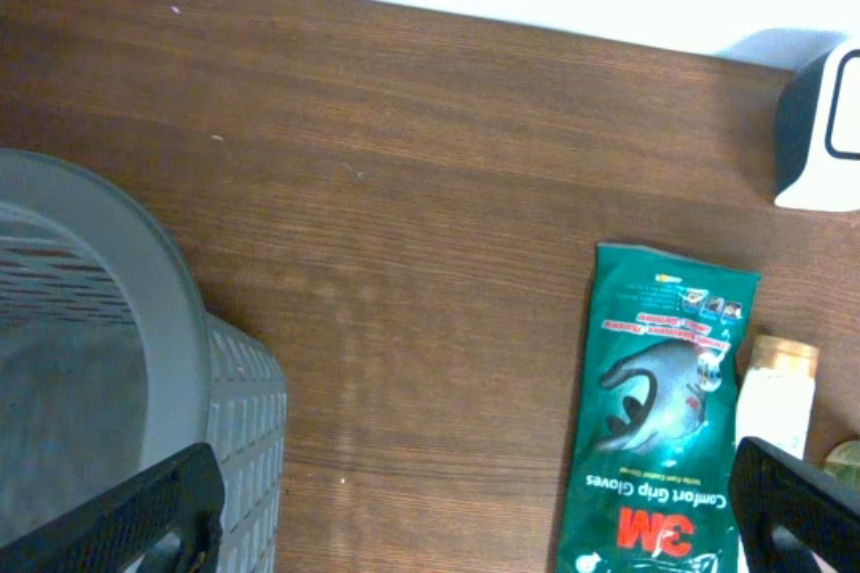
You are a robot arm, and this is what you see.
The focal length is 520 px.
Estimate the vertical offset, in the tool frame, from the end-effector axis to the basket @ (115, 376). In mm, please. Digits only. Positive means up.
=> -164
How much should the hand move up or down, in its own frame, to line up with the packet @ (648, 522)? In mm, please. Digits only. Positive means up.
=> -271
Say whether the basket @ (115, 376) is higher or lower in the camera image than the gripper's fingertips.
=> higher
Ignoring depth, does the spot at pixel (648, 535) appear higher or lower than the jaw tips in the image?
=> lower
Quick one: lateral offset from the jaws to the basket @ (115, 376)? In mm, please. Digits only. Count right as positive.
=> -282
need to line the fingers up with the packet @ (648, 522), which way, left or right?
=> right
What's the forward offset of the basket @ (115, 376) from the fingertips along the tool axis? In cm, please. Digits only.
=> 25.4
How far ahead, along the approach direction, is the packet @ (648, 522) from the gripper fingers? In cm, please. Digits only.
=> 21.1
